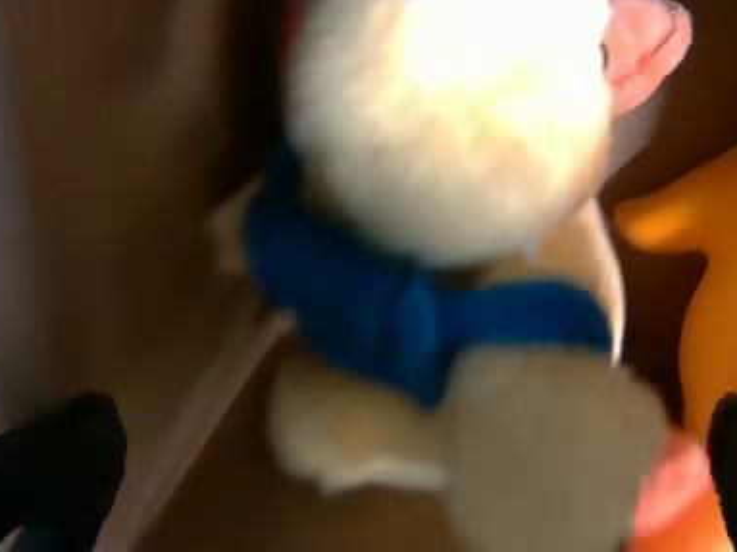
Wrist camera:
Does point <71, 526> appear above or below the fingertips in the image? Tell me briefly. Point <71, 526> appears below the fingertips in the image.
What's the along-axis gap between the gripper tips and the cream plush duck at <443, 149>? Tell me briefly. 17 millimeters along the approach axis.
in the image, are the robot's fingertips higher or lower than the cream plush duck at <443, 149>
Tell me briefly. In the image, the robot's fingertips appear lower than the cream plush duck at <443, 149>.
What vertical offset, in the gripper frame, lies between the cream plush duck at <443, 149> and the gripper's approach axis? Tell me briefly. A correction of 39 millimeters up.
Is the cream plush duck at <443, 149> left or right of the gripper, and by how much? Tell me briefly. Maybe 6 millimeters right.
